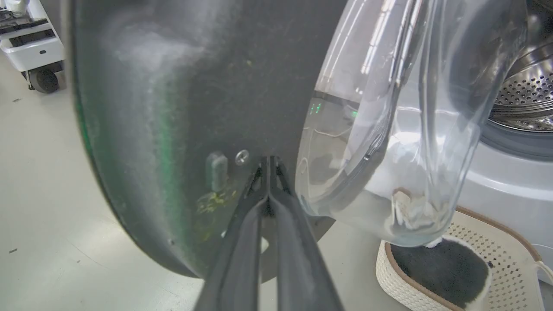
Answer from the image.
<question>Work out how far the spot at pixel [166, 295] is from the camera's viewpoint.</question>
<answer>51.8 centimetres</answer>
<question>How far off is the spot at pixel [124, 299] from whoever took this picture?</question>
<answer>51.4 centimetres</answer>
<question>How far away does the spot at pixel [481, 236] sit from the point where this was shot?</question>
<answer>47.5 centimetres</answer>
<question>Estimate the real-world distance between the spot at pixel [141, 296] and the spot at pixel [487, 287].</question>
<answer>78.2 centimetres</answer>
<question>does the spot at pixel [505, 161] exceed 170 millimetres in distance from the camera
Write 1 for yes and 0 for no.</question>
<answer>1</answer>
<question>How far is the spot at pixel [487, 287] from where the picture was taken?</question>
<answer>39.4 centimetres</answer>
